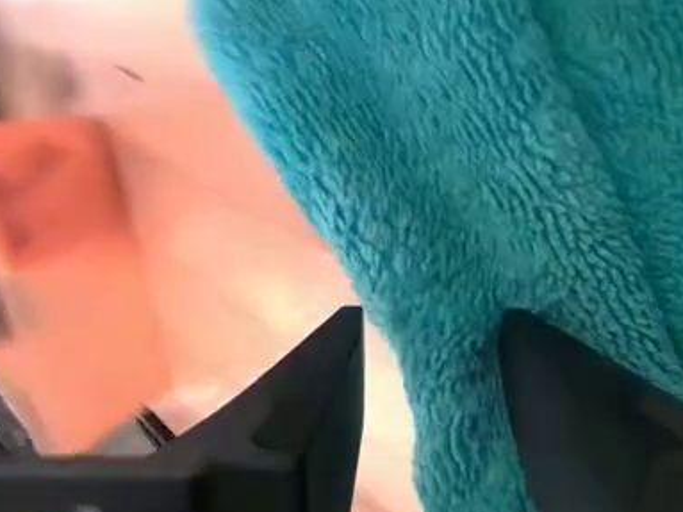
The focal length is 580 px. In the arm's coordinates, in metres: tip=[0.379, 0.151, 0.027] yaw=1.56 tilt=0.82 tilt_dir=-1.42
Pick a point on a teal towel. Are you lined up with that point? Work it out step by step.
Teal towel: pixel (434, 429)
Where the gripper would land if lowered vertically: (445, 332)
Gap right in the image ~ 0.003 m
Gap up in the image ~ -0.018 m
Image right, in the arm's axes = (cos(yaw), sin(yaw)) = (cos(1.56), sin(1.56)) = (0.011, 1.000)
Image up, in the arm's axes = (-sin(yaw), cos(yaw)) = (-1.000, 0.011)
Move = gap right * image right + gap up * image up = 0.003 * (0.011, 1.000) + (-0.018) * (-1.000, 0.011) = (0.018, 0.003) m
New position = tip + move = (0.379, 0.151) + (0.018, 0.003) = (0.397, 0.154) m
Distance to move = sqrt(0.018**2 + 0.003**2) = 0.018 m
Lined up (within 0.02 m)? 0.018 < 0.02, so yes
